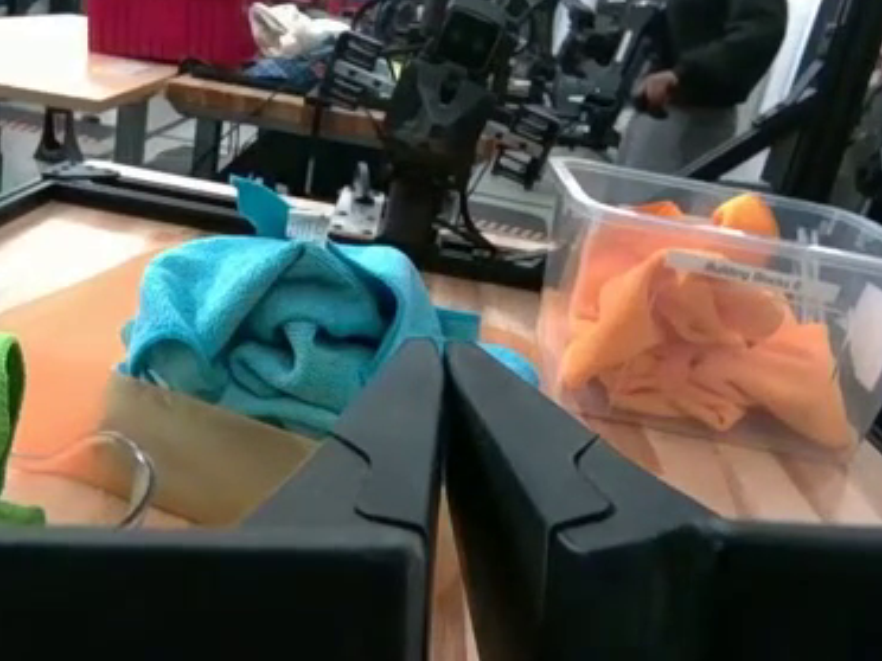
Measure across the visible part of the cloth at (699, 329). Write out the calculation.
Real span ≈ 17.4 cm
Edges: (567, 308), (830, 350)
Span in pixels = √((830 − 567)² + (350 − 308)²) = 266 px
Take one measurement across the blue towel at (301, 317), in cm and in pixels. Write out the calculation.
Real span ≈ 8.4 cm
Edges: (292, 428), (308, 242)
Span in pixels = √((308 − 292)² + (428 − 242)²) = 187 px
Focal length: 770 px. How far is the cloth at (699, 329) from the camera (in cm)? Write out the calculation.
Distance = focal length × real span / span in pixels = 770 × 17.4 / 266 = 50.4 cm
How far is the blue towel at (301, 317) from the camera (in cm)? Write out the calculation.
Distance = focal length × real span / span in pixels = 770 × 8.4 / 187 = 34.6 cm
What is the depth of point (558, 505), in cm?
6.3
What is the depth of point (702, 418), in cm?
52.8
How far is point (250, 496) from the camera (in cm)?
34.1
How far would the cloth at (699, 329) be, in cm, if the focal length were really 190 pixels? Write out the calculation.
Distance = focal length × real span / span in pixels = 190 × 17.4 / 266 = 12.4 cm
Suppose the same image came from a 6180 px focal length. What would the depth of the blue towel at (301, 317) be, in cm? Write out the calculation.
Distance = focal length × real span / span in pixels = 6180 × 8.4 / 187 = 277.6 cm
